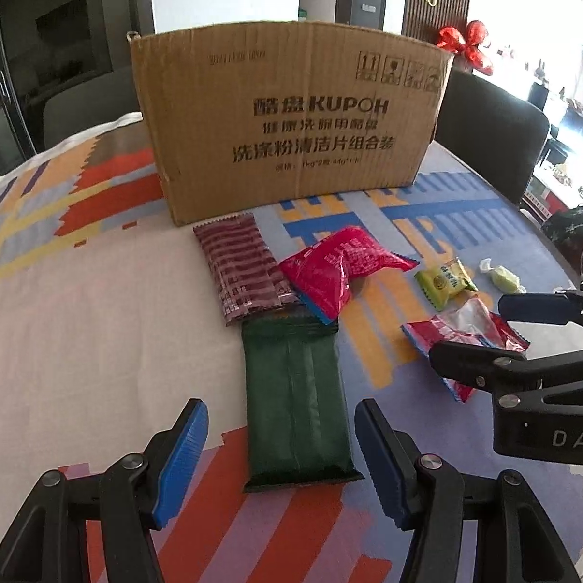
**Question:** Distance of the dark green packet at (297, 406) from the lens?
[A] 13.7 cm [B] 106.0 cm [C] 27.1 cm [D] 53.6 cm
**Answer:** [A] 13.7 cm

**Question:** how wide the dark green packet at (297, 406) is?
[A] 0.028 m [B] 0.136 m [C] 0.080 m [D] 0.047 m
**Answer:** [D] 0.047 m

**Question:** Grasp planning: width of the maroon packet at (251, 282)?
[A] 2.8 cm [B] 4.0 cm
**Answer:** [B] 4.0 cm

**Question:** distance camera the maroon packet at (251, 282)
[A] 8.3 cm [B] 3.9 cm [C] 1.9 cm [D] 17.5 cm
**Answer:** [D] 17.5 cm

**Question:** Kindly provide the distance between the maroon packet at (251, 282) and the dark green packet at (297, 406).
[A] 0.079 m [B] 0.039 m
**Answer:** [A] 0.079 m

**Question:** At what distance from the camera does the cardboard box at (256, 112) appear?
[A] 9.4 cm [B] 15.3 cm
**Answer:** [B] 15.3 cm

